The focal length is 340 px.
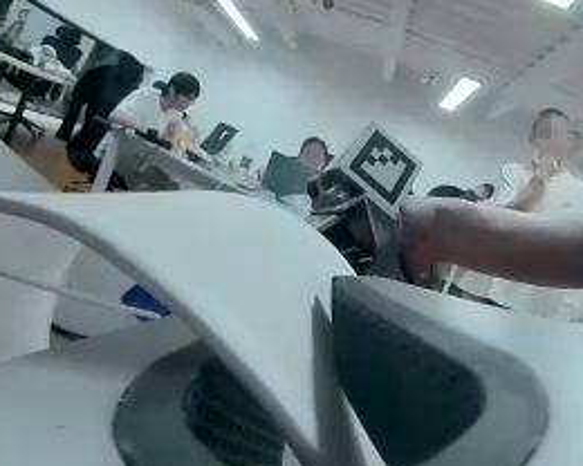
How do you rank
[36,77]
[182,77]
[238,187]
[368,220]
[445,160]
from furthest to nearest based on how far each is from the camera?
1. [445,160]
2. [36,77]
3. [182,77]
4. [238,187]
5. [368,220]

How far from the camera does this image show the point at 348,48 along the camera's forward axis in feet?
14.960

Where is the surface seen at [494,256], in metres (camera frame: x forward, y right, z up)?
(0.324, 0.201, -0.034)

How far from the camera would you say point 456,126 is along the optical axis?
4446 mm

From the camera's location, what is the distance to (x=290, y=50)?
467.7 centimetres

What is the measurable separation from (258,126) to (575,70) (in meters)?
4.131

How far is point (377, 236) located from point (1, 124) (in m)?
3.897

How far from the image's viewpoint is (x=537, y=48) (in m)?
2.635

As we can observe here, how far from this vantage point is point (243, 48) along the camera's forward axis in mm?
4773

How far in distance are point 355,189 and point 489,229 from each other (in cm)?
14.8

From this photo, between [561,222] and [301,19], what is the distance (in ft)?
16.409

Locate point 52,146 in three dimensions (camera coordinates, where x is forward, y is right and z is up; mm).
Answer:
(3081, -2487, 719)

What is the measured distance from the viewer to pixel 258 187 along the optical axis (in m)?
1.817

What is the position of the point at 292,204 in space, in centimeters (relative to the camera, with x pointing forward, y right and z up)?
(166.6, 0.5, 13.2)

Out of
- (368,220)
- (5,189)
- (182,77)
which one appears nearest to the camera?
(368,220)

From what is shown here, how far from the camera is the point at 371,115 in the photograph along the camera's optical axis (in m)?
4.616

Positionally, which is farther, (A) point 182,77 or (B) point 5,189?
(A) point 182,77

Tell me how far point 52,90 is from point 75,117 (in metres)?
1.322

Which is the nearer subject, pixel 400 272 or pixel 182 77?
pixel 400 272

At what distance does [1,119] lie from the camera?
2.730 meters

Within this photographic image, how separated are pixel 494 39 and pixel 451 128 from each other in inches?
67.48

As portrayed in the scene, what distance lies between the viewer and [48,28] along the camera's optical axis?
9.860 ft

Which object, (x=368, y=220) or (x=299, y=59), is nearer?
(x=368, y=220)
